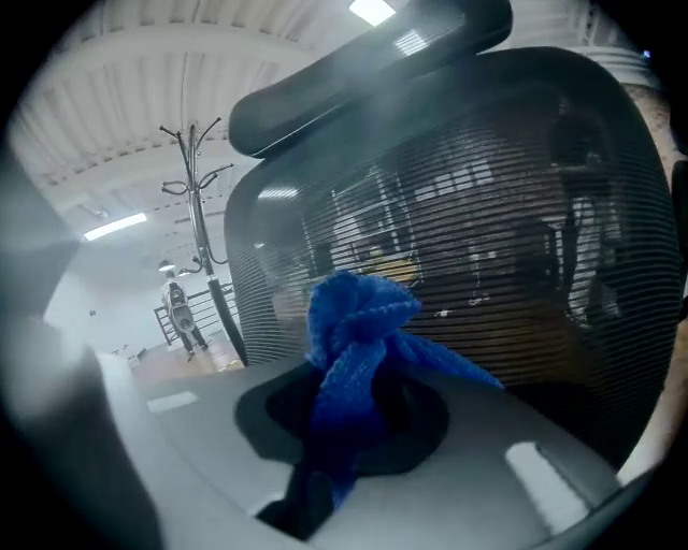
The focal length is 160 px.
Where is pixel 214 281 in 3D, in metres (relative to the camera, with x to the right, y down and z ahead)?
(-0.520, 0.037, 0.536)

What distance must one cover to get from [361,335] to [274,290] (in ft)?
0.489

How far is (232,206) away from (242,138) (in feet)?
0.342

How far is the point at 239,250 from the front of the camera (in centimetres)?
21.1

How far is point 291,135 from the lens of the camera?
0.149 metres

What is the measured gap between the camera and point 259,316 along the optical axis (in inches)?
7.96

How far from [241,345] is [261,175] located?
2.241ft

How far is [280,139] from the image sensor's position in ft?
0.508

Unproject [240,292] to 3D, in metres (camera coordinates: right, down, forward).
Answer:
(-0.156, 0.030, 0.213)

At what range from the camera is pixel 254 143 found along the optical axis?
161mm

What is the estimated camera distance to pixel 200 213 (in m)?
0.509

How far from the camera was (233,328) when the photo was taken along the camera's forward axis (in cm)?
57.1

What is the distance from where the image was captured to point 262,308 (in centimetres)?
20.0

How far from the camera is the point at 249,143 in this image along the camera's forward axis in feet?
0.528

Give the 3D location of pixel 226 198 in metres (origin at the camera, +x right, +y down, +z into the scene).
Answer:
(-2.851, -1.772, 3.136)
